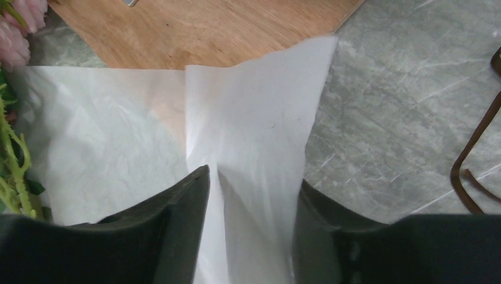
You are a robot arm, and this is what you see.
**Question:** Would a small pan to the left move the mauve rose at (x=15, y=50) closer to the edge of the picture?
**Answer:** No.

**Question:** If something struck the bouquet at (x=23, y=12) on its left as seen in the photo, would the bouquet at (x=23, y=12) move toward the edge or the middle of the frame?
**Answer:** The middle.

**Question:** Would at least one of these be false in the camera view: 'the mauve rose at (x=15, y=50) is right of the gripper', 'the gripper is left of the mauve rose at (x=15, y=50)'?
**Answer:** Yes.

